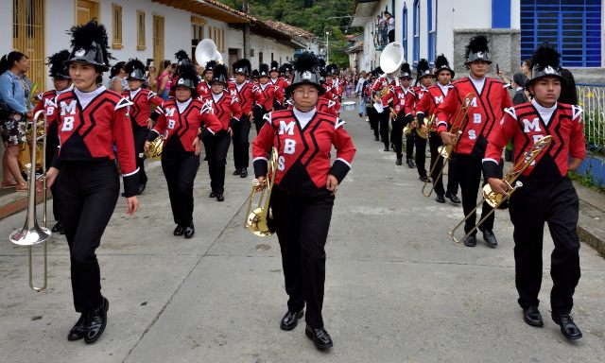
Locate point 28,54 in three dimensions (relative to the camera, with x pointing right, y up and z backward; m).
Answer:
(-4.87, 2.26, -11.73)

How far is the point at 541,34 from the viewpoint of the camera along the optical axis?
16.8 m

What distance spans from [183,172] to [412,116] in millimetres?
5540

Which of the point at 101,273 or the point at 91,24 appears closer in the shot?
the point at 91,24

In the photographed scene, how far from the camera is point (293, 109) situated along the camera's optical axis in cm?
452

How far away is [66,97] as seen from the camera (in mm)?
4539

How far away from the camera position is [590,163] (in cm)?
963

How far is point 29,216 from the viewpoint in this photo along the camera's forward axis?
4398 mm

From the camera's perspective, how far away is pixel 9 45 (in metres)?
10.8

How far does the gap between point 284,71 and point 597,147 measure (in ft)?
32.9

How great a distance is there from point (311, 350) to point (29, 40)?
31.5ft

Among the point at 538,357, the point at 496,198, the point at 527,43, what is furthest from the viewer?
the point at 527,43

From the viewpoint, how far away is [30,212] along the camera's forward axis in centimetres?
440

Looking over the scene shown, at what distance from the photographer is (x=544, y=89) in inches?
182

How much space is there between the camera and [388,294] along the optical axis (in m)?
5.33

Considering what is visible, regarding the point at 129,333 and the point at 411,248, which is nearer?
the point at 129,333

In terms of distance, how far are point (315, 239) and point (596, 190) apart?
629 cm

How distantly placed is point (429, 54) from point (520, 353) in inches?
641

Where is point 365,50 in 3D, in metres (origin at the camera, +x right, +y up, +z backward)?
(4.72, 9.82, -49.44)

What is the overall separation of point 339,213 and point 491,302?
3.55 meters

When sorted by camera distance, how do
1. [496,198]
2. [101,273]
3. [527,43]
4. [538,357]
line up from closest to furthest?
[538,357] < [496,198] < [101,273] < [527,43]

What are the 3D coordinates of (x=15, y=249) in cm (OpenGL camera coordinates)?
(-298, -70, -684)
